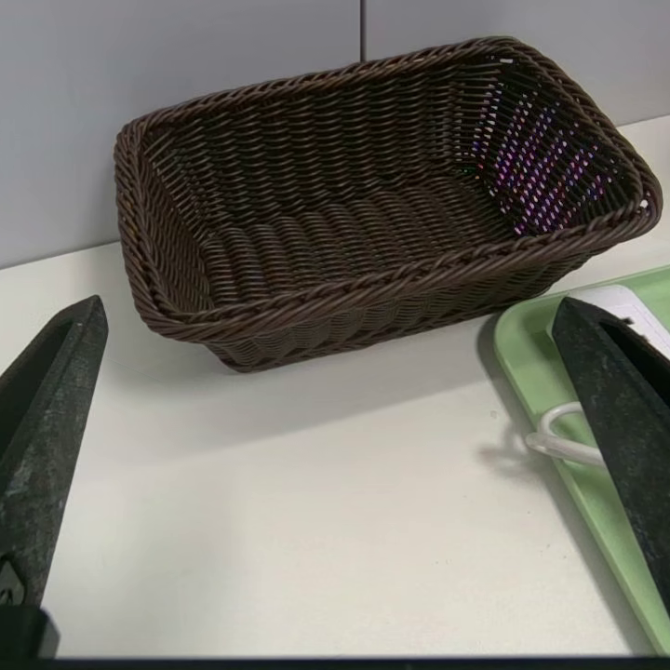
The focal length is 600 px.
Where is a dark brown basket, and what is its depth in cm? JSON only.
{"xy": [362, 201], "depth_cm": 47.3}
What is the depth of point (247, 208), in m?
0.468
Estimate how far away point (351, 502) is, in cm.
34.1
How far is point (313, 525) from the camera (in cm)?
33.6
